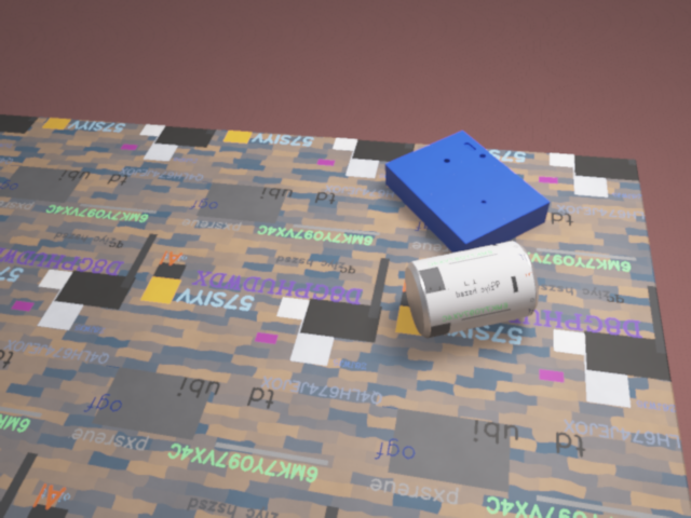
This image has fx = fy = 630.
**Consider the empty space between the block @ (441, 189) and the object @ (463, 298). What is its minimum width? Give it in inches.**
1.0

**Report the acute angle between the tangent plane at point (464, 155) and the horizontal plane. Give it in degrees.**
1

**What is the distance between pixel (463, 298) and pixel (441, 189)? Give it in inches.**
7.2

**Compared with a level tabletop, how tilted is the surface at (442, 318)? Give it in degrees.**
72

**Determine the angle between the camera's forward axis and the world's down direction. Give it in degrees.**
42

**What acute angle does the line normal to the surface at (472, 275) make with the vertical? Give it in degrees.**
18

